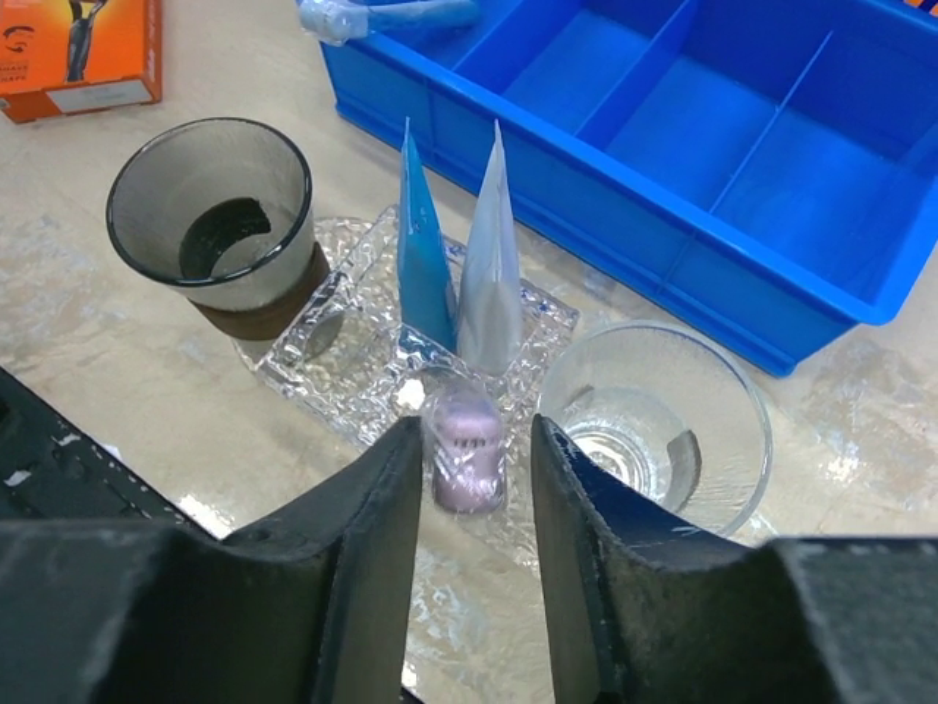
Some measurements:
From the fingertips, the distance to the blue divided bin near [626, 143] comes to 29.7 centimeters.
